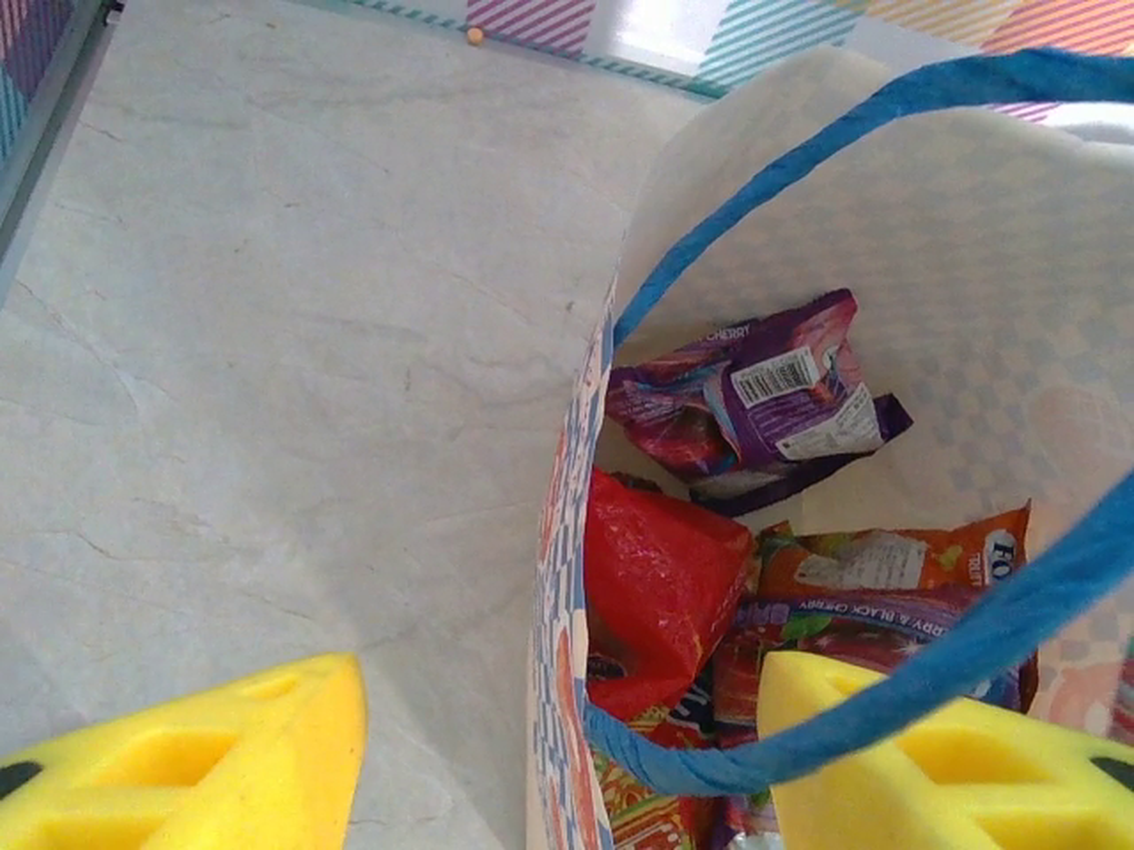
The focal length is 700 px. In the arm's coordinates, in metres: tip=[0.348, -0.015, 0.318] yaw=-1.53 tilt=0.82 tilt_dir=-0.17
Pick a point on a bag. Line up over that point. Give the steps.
Bag: pixel (975, 225)
Where the gripper would land: (441, 679)
Offset right in the image ≈ 0.152 m
Offset up in the image ≈ 0.137 m
Image right, in the arm's axes = (cos(yaw), sin(yaw)) = (cos(-1.53), sin(-1.53)) = (0.041, -0.999)
Image up, in the arm's axes = (-sin(yaw), cos(yaw)) = (0.999, 0.041)
Move = offset right × image right + offset up × image up = 0.152 × (0.041, -0.999) + 0.137 × (0.999, 0.041) = (0.143, -0.146) m
Goal = tip + move = (0.348, -0.015) + (0.143, -0.146) = (0.491, -0.161) m
Length of the move = √(0.143² + (-0.146)²) = 0.204 m
Already lined up (within 0.02 m)? 0.204 ≥ 0.02, so no
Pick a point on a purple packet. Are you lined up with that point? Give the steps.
Purple packet: pixel (757, 408)
Where the gripper would land: (441, 679)
Offset right in the image ≈ 0.128 m
Offset up in the image ≈ 0.114 m
Image right, in the arm's axes = (cos(yaw), sin(yaw)) = (cos(-1.53), sin(-1.53)) = (0.041, -0.999)
Image up, in the arm's axes = (-sin(yaw), cos(yaw)) = (0.999, 0.041)
Move = offset right × image right + offset up × image up = 0.128 × (0.041, -0.999) + 0.114 × (0.999, 0.041) = (0.119, -0.123) m
Goal = tip + move = (0.348, -0.015) + (0.119, -0.123) = (0.467, -0.138) m
Length of the move = √(0.119² + (-0.123)²) = 0.171 m
Lined up (within 0.02 m)? 0.171 ≥ 0.02, so no
